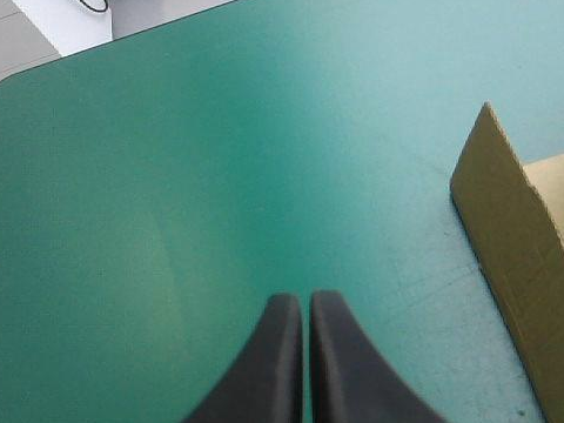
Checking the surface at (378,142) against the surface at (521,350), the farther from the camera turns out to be the surface at (378,142).
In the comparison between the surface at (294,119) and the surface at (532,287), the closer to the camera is the surface at (532,287).
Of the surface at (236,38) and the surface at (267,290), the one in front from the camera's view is the surface at (267,290).
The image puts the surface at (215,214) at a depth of 18.3 inches.
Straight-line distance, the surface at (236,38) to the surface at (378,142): 7.6 inches.
